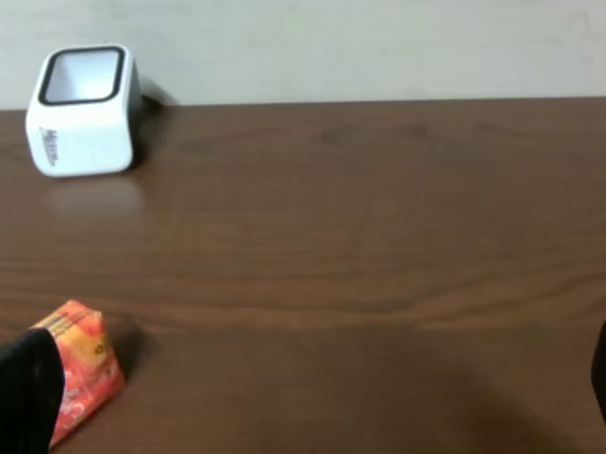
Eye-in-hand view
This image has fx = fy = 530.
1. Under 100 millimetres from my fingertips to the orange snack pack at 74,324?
Nope.
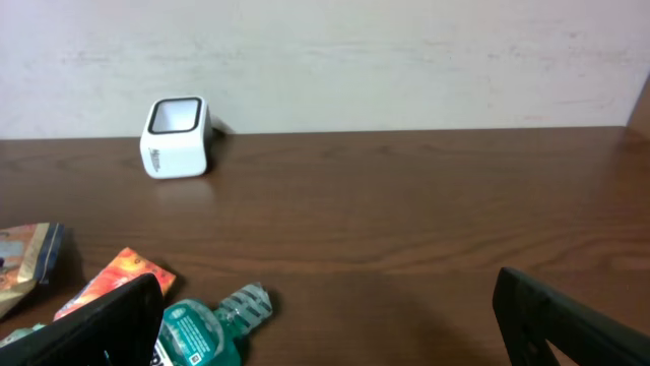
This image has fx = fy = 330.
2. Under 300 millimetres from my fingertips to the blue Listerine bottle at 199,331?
Yep.
